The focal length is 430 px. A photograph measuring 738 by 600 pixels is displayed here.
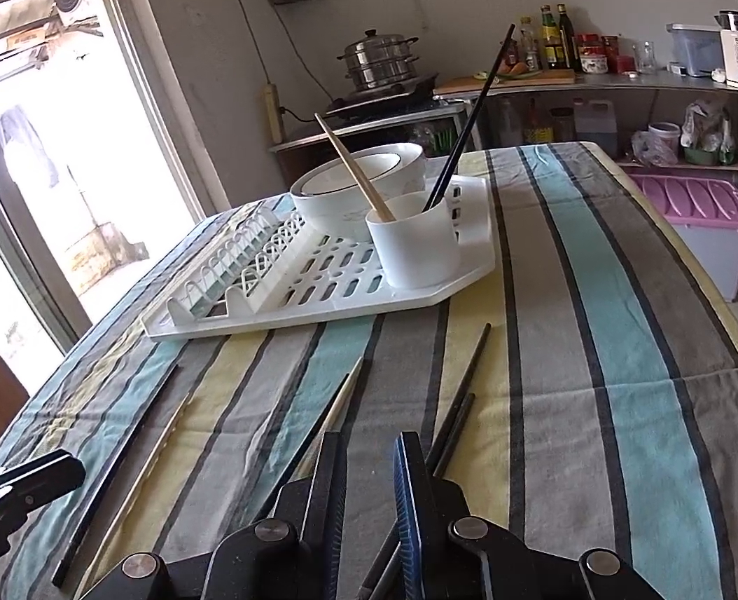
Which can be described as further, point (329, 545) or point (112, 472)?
point (112, 472)

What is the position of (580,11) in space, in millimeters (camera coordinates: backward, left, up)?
(-1164, -755, 1063)

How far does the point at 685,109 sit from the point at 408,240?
1.54m

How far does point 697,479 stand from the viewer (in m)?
0.15

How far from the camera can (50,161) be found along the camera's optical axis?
6.859 feet

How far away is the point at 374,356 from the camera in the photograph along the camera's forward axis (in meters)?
0.30

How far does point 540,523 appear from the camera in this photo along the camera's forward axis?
0.17 metres

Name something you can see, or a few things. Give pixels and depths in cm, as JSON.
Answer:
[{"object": "black chopstick", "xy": [368, 588], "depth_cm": 16.4}]

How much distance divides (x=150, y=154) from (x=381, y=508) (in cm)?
148.3

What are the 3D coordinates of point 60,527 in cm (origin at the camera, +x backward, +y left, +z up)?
(-23.3, 23.8, -16.8)

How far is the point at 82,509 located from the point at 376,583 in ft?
0.78

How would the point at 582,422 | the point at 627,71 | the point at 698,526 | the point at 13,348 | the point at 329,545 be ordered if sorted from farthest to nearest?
the point at 627,71 > the point at 13,348 > the point at 582,422 > the point at 698,526 > the point at 329,545

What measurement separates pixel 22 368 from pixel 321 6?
171.7cm

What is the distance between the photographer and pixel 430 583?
64 mm

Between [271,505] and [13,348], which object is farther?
[13,348]

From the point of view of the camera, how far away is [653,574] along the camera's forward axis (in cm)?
12.5

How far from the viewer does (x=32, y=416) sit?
39.0cm

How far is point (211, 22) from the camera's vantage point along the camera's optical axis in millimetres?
1203
